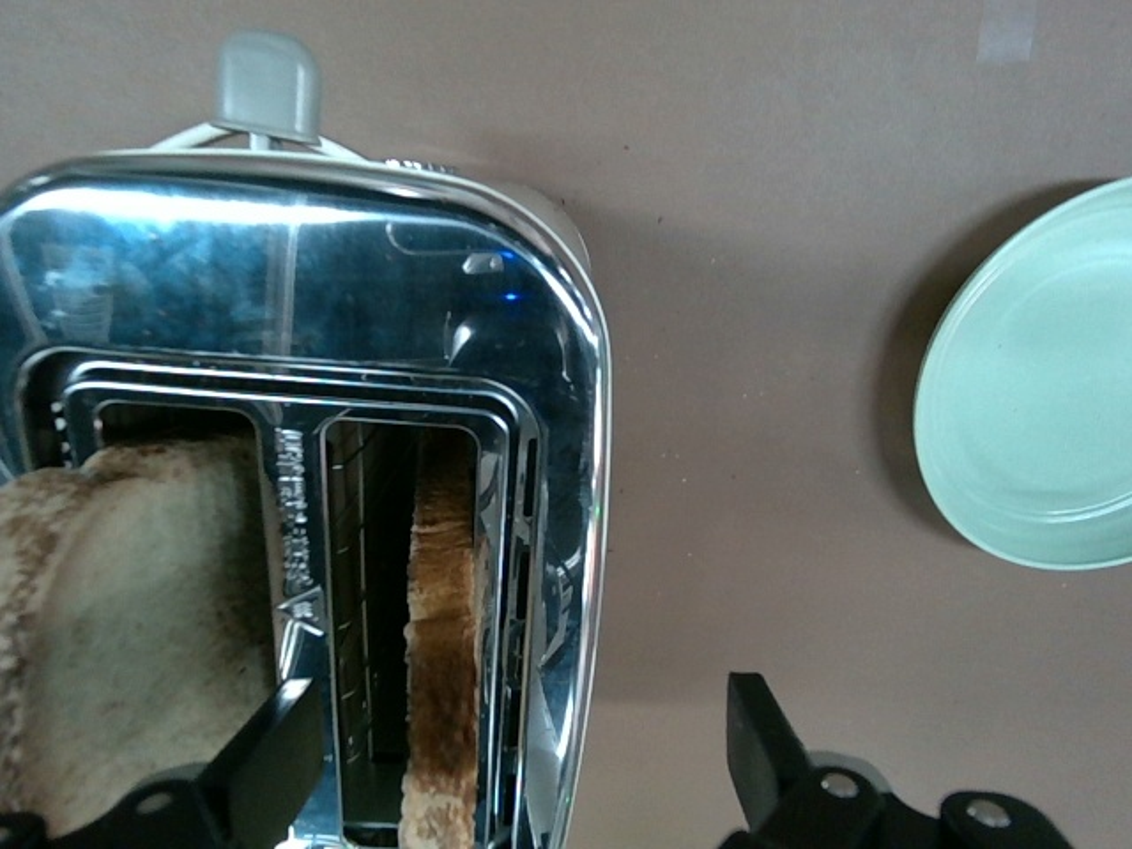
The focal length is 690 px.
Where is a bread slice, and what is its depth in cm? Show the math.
Position in the image: (443, 635)
Opposite edges: (407, 639), (478, 641)
Size in pixels = √((478 - 407)² + (641 - 639)²) = 71 px
Actual size ≈ 1.7 cm
Depth = focal length · actual size / size in pixels = 690 · 1.7 / 71 = 16.5 cm
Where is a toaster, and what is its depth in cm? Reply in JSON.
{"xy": [292, 290], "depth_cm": 14.5}
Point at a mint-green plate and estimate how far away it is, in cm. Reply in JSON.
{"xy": [1023, 393], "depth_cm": 34.3}
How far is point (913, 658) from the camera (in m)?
0.408
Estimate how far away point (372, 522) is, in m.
0.189
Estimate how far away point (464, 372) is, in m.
0.152
